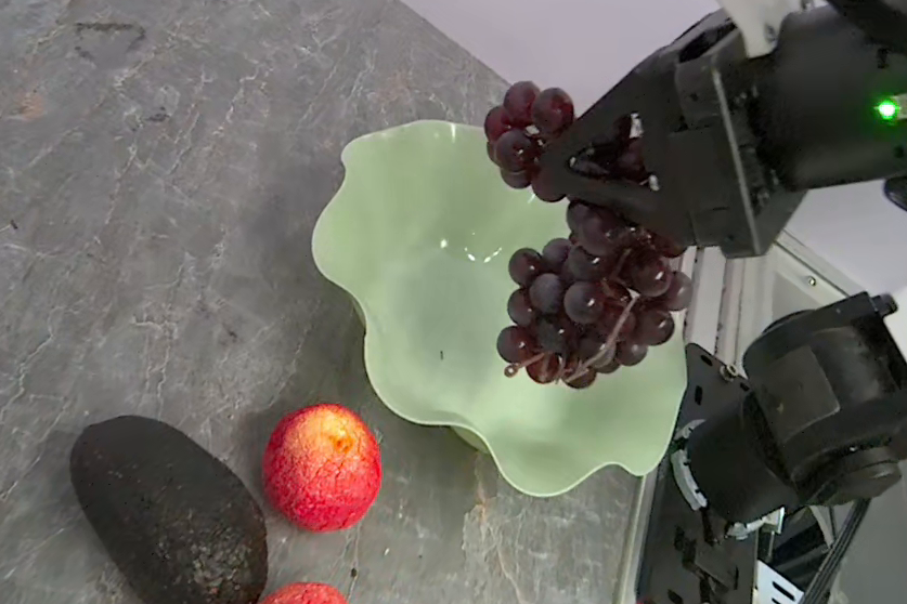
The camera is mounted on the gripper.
**Question:** Which vertical line of a 3x3 composition grid lies farther from the dark avocado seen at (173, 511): left or right? Format: JSON
**Answer:** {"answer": "right"}

**Question:** Pushing the dark avocado leftward: does that bring it nearer the image centre? Format: JSON
**Answer:** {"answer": "no"}

